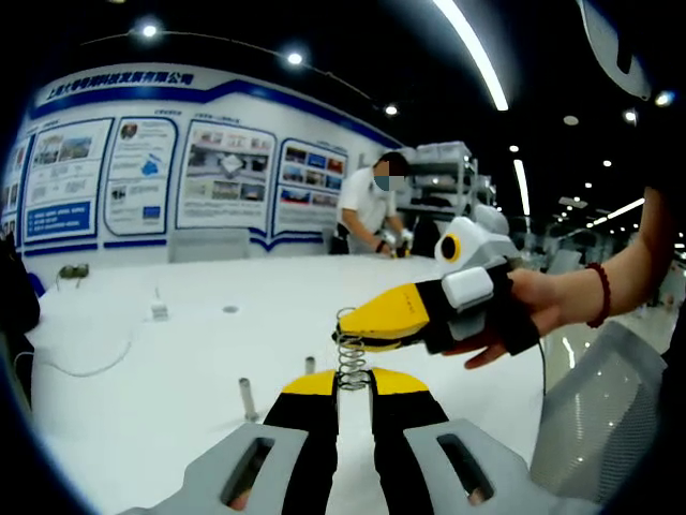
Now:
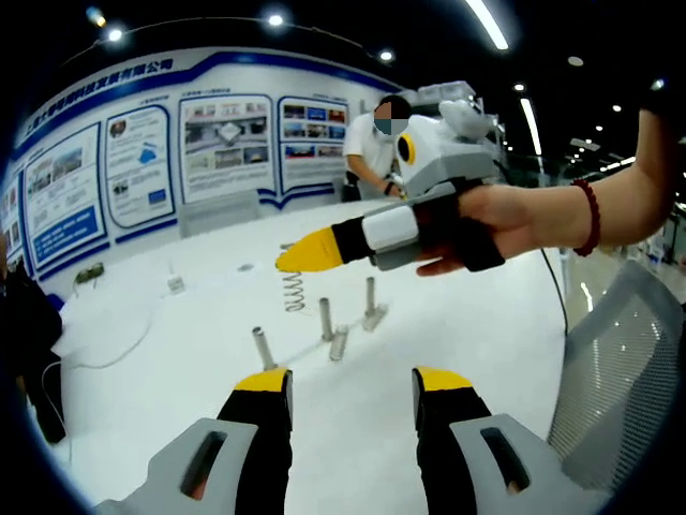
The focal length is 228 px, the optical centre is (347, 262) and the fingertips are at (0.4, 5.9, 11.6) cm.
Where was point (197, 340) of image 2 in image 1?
[179, 376]
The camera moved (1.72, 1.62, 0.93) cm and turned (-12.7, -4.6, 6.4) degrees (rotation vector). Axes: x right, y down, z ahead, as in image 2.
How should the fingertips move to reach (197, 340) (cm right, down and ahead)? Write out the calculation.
In image 1: (179, 376)
Lens distortion: too large to triangulate
Depth by eye ≈ 26.1 cm
Right of the camera ≈ -21.6 cm
Down from the camera ≈ 11.2 cm
From the fingertips = (right, down, depth) − fingertips = (-21.6, 11.2, 26.1) − (0.4, 5.9, 11.6) = (-22.0, 5.3, 14.5) cm
Is that point where the fingertips would close? no
